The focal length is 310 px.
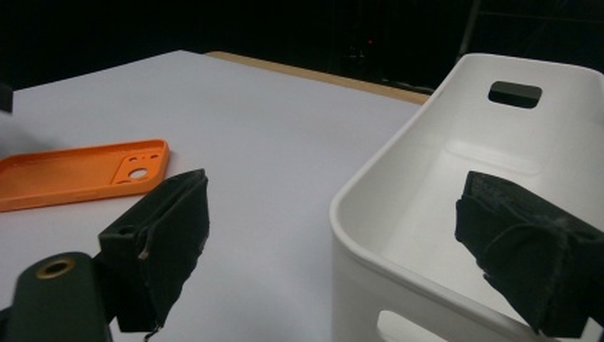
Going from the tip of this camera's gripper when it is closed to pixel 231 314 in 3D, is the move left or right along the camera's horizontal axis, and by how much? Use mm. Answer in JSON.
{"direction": "left", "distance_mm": 49}

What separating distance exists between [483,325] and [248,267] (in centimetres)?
14.8

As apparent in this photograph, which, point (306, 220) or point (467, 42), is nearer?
point (306, 220)

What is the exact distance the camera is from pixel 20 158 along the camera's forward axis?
0.972ft

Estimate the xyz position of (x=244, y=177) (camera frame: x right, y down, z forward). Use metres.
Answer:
(-0.052, 0.007, 0.284)

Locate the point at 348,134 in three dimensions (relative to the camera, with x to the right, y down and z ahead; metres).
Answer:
(0.053, -0.040, 0.351)

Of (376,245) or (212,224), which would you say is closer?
(376,245)

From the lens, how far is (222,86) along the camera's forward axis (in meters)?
0.481

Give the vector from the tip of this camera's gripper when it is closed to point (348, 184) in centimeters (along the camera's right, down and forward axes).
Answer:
(0.9, -0.1, 0.8)

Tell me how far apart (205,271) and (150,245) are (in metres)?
0.149

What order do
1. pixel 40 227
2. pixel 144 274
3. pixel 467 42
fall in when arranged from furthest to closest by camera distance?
pixel 467 42 → pixel 40 227 → pixel 144 274

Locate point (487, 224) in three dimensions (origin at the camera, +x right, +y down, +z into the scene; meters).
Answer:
(0.048, 0.014, 0.079)

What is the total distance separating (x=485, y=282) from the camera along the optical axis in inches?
7.58

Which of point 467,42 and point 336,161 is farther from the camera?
point 467,42

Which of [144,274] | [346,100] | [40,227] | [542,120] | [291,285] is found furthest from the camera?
[346,100]

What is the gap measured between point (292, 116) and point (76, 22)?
0.795 m

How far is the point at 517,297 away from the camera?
0.232 feet

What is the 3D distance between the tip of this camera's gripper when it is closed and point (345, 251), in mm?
23

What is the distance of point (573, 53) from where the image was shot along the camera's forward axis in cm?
143.4

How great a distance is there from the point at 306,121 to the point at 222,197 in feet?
0.526

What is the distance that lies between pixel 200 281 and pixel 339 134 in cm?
21.9

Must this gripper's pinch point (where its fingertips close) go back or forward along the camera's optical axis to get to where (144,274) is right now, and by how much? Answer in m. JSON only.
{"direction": "back", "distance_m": 0.050}

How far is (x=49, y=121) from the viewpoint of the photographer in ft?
1.243

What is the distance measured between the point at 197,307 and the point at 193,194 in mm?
128

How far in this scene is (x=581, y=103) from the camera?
0.240m

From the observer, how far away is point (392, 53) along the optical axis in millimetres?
1781

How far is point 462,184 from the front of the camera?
0.274 meters
